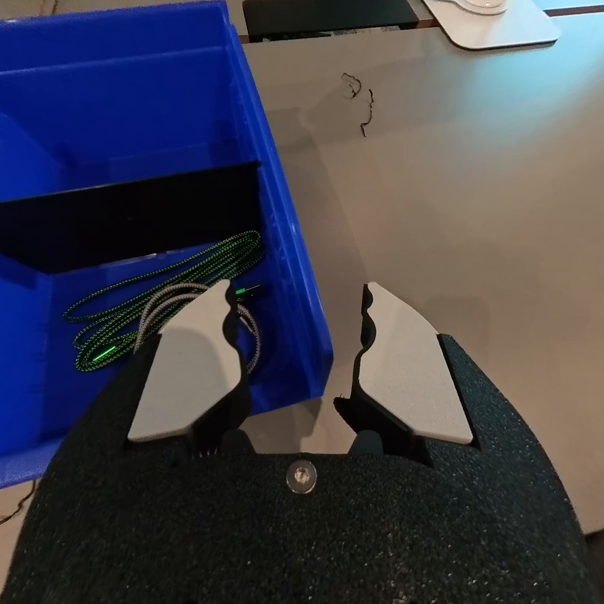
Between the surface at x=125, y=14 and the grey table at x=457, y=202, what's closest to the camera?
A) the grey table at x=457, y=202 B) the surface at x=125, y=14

B

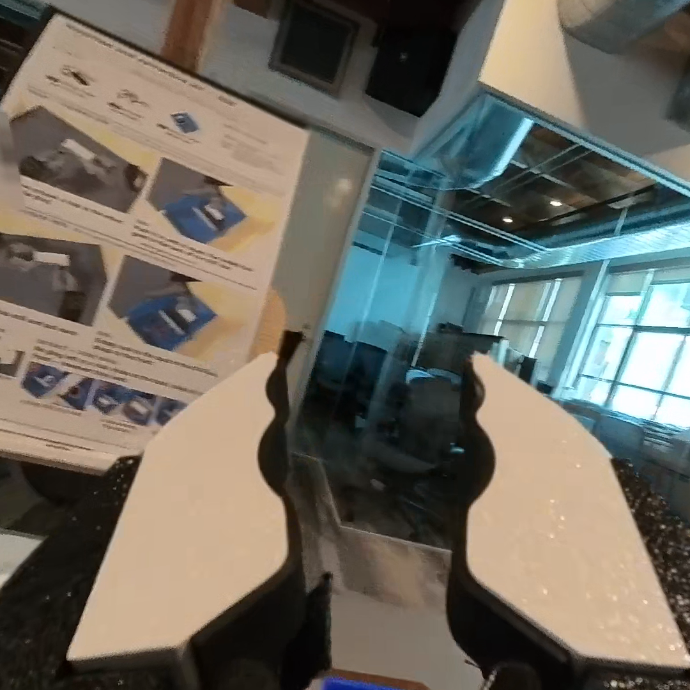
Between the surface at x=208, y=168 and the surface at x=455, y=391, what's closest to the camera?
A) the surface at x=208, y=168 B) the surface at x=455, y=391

A

